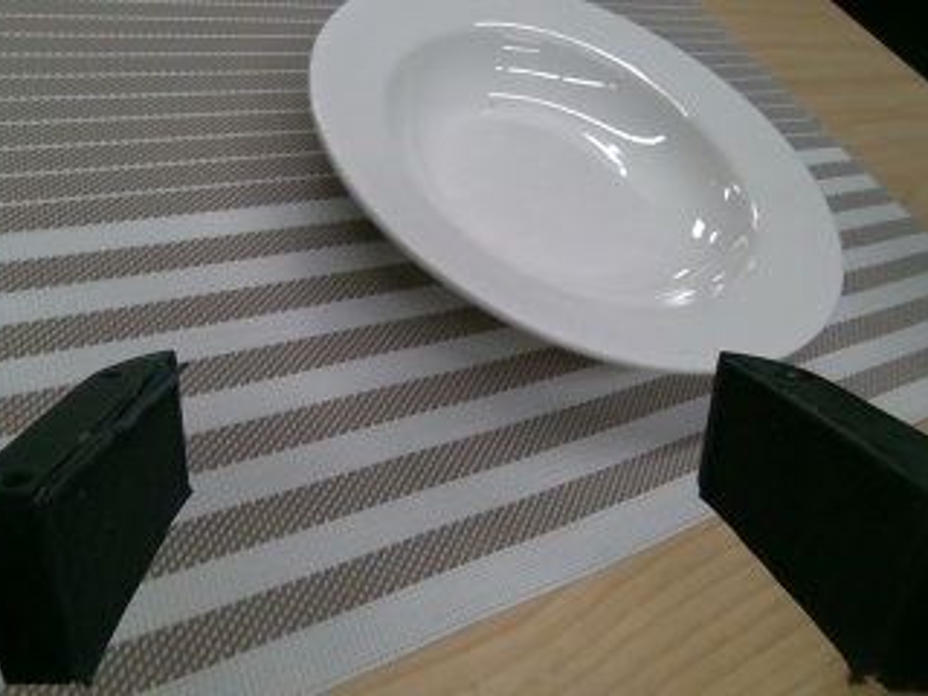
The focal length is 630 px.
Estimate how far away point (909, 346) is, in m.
0.275
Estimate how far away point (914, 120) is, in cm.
41.6
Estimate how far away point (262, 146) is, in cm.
23.8
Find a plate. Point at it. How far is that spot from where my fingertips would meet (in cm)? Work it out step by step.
Where the fingertips would meet: at (442, 390), depth ≈ 11.4 cm
Plate: at (584, 175), depth ≈ 27.1 cm
Forward = object depth − fingertip depth = 27.1 − 11.4 = 15.7 cm
Right of the fingertips ≈ 7.5 cm
Down from the fingertips ≈ -8.2 cm
Distance = √(forward² + right² + down²) = √(15.7² + 7.5² + (-8.2)²) = 19.2 cm
